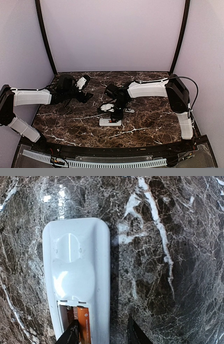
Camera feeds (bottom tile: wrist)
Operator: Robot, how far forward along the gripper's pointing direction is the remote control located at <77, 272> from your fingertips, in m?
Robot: 0.005 meters forward.
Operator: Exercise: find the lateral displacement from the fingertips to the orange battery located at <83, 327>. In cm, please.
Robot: Maybe 1.5 centimeters to the left.
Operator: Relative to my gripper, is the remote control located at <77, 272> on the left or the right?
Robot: Left, that's it.
